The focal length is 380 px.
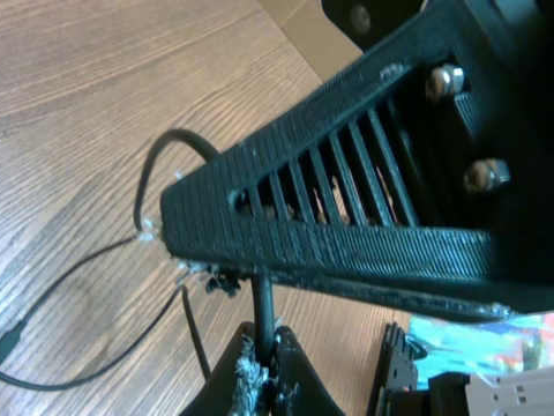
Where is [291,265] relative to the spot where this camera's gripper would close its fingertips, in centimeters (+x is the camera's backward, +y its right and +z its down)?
(2.5, 0.5, -2.3)

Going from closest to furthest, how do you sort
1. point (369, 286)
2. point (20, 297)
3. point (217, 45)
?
point (369, 286)
point (20, 297)
point (217, 45)

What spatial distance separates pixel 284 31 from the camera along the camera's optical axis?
84.5 centimetres

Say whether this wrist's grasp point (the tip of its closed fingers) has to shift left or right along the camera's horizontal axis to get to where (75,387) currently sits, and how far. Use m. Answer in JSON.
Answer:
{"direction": "left", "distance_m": 0.175}

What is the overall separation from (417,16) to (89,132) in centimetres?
43.2

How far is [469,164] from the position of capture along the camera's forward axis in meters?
0.071

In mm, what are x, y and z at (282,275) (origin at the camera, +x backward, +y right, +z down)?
(-73, 1, 13)

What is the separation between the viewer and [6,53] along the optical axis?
1.311 feet

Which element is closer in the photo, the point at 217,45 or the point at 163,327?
the point at 163,327

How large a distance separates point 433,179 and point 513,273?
2.5cm

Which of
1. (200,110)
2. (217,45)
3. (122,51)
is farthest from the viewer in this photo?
(217,45)

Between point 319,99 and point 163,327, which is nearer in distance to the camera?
point 319,99

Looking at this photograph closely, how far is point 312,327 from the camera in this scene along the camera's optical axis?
54.0 centimetres

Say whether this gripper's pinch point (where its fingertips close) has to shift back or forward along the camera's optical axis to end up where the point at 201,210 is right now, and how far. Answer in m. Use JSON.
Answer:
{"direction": "back", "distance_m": 0.019}

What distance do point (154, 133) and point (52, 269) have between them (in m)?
0.217

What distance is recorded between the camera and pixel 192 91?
56.8 centimetres

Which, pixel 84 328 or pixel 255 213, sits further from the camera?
pixel 84 328

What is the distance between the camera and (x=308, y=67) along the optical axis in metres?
0.852

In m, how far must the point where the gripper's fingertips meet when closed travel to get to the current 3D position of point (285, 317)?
0.435

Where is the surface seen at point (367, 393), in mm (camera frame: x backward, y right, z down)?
(-561, 136, 278)

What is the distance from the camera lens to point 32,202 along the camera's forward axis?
359mm

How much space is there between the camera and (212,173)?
78mm

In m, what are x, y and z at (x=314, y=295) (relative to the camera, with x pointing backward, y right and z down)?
(-0.569, 0.056, 0.132)

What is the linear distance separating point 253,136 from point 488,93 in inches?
1.80

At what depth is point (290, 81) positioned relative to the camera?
77.3cm

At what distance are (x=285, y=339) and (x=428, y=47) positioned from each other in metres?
0.067

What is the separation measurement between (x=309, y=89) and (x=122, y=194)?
52.1cm
